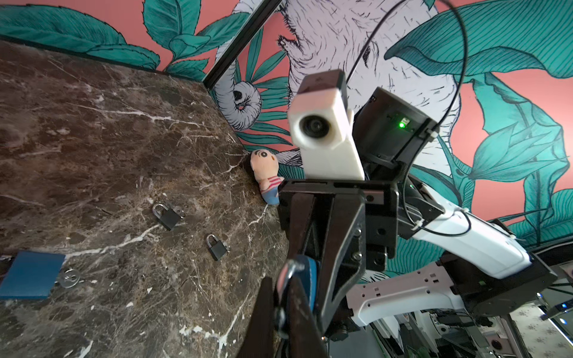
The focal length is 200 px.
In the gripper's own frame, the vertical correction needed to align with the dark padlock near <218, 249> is 9.3 inches down.
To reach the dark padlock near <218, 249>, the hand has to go left.
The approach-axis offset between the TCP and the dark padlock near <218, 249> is 9.9 inches.
